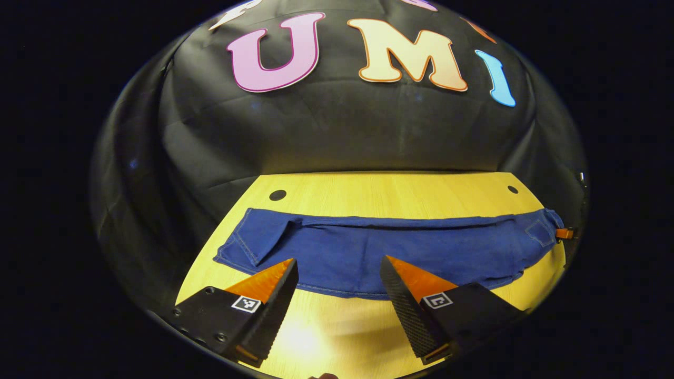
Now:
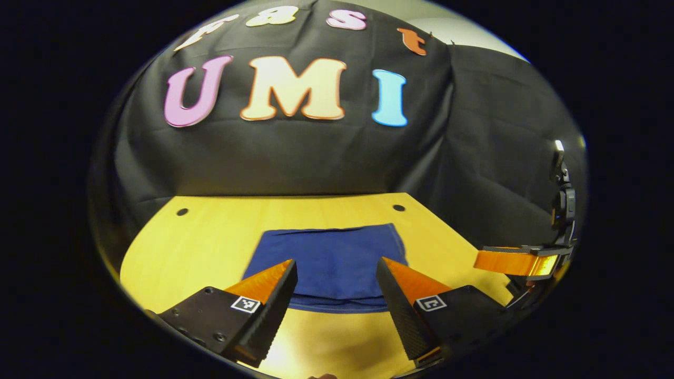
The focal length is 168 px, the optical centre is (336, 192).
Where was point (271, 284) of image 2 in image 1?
on the gripper
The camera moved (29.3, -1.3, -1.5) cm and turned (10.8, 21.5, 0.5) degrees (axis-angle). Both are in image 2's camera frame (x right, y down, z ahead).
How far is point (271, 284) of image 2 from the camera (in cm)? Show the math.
In image 1: it moves with the camera, so can't triangulate
Depth ≈ 9.6 cm
